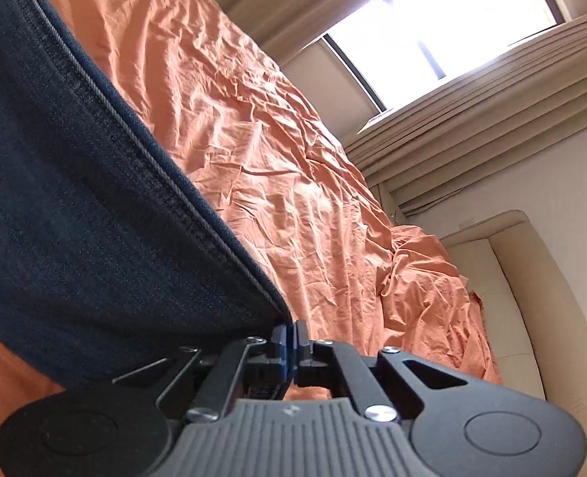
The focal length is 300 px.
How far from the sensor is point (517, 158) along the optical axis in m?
1.457

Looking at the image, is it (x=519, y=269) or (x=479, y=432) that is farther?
(x=519, y=269)

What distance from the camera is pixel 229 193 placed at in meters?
0.456

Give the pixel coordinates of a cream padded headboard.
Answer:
(514, 288)

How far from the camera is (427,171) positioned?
5.453 ft

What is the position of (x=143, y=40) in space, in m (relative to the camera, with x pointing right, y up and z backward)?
(-0.271, 0.363, -0.415)

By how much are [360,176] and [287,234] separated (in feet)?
2.065

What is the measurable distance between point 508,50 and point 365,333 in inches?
66.12

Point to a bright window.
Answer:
[438, 34]

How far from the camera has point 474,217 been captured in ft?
4.969

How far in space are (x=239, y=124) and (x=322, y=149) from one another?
13.76 inches

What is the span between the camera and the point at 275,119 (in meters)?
0.679

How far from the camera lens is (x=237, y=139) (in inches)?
20.55

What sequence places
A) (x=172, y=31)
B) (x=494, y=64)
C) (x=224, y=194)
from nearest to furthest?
(x=224, y=194) < (x=172, y=31) < (x=494, y=64)

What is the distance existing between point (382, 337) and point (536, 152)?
5.613ft

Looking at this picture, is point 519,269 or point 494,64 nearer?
point 519,269

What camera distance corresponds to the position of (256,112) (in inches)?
24.61

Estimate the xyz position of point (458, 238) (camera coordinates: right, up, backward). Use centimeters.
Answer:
(78.8, 1.0, -130.6)

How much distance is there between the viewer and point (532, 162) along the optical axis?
1.400 meters

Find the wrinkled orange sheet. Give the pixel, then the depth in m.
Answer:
[296,192], 0.620 m

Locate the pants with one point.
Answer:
(73,204)
